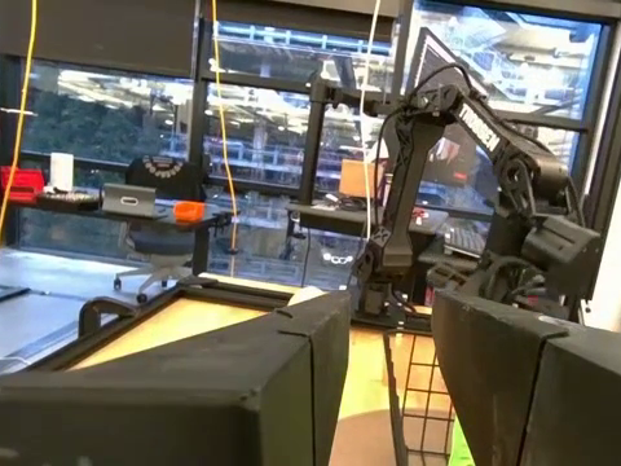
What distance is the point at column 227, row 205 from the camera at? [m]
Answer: 3.235 metres.
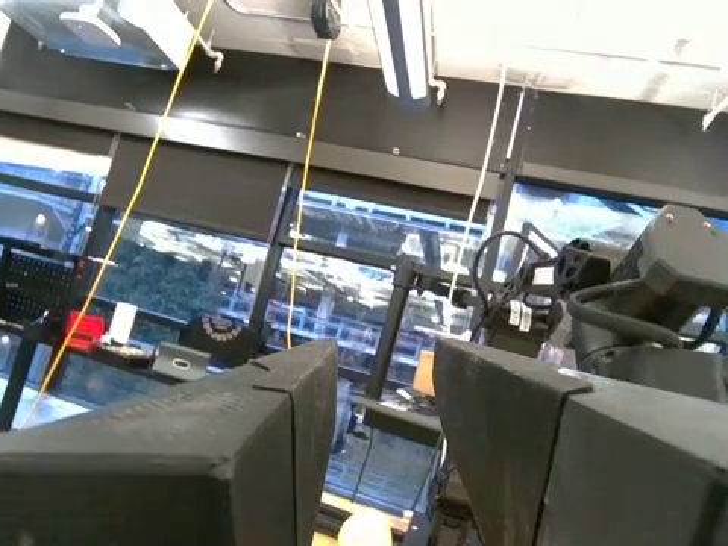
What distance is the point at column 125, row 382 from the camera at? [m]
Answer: 3.274 metres.
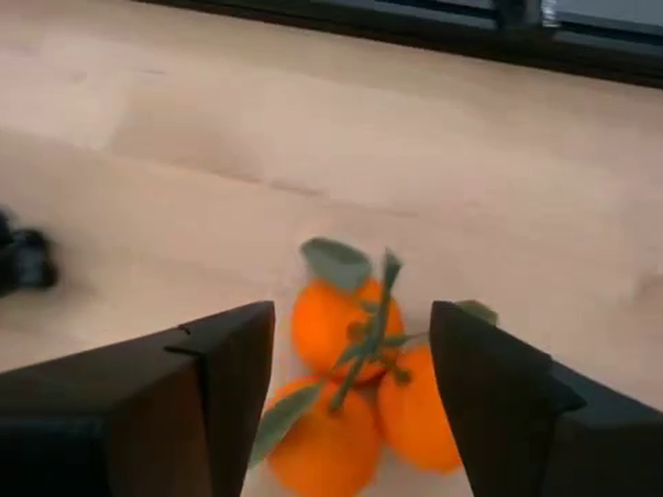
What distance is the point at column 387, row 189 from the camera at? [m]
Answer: 0.224 metres.
